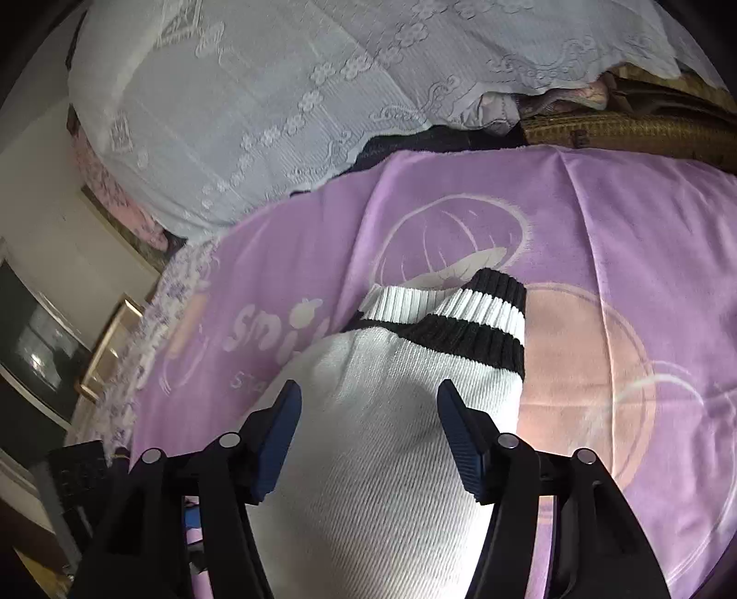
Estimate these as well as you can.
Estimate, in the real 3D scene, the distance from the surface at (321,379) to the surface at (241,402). ~5.9 inches
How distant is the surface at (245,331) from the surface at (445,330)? ~10.6 inches
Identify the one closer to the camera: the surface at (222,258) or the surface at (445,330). the surface at (445,330)
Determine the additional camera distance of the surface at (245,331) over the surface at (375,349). ~6.4 inches
